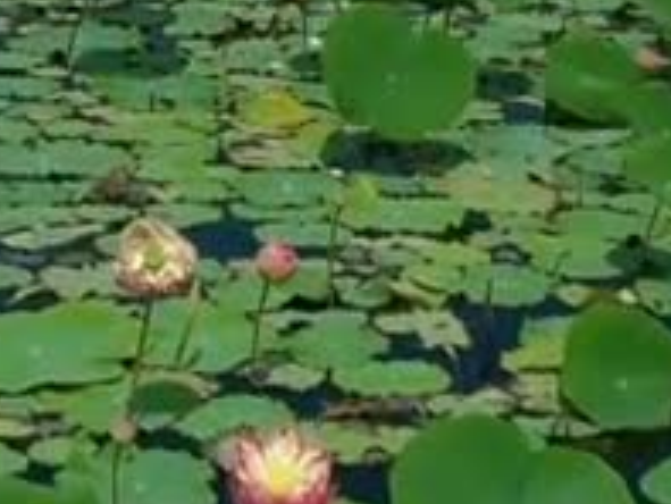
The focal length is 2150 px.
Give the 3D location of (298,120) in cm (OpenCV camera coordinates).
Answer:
(-6, -22, 356)

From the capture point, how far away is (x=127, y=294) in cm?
269

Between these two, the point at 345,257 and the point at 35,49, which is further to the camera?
the point at 35,49

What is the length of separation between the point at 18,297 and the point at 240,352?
0.35m

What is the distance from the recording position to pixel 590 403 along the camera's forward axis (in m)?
2.53

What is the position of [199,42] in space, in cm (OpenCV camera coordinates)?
(-25, -39, 398)

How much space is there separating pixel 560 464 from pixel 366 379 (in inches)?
24.8

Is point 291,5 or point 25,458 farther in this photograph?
point 291,5

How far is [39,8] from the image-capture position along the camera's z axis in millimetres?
4131

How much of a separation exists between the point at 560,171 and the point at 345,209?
413 mm

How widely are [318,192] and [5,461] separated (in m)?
0.97

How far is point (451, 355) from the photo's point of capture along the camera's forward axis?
2.81m

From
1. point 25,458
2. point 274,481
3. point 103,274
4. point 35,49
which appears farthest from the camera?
point 35,49

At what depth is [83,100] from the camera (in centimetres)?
362

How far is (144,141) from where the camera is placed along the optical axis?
3443 mm

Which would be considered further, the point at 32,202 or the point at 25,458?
the point at 32,202

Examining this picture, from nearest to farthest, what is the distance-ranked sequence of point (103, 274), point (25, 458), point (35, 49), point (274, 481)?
point (274, 481) < point (25, 458) < point (103, 274) < point (35, 49)

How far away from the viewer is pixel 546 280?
3007 millimetres

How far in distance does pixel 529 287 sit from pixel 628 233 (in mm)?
266

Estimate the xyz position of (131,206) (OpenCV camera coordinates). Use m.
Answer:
(-0.30, -0.07, 3.18)

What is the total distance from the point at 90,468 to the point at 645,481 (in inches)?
24.7

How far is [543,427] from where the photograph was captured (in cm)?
262

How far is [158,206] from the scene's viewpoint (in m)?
3.18
